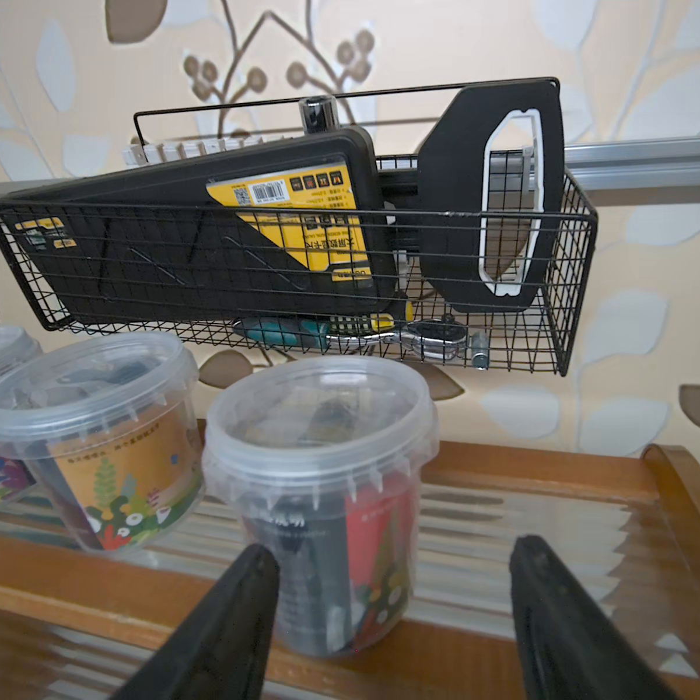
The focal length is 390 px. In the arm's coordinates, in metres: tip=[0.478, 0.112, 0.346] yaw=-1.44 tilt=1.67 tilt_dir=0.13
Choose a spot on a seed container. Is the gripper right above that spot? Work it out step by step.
Seed container: at (321, 497)
Going straight down, the gripper lands at: (401, 682)
Error right in the picture ~ -0.015 m
Error up in the picture ~ 0.006 m
Picture right, in the arm's axes = (cos(yaw), sin(yaw)) = (cos(-1.44), sin(-1.44)) = (0.130, -0.991)
Picture up, in the arm's axes = (-sin(yaw), cos(yaw)) = (0.991, 0.130)
Move = error right * picture right + error up * picture up = -0.015 * (0.130, -0.991) + 0.006 * (0.991, 0.130) = (0.004, 0.016) m
Goal = tip + move = (0.478, 0.112) + (0.004, 0.016) = (0.482, 0.128) m
Distance to move = sqrt(0.004**2 + 0.016**2) = 0.016 m
Lined up (within 0.02 m)? 0.016 < 0.02, so yes
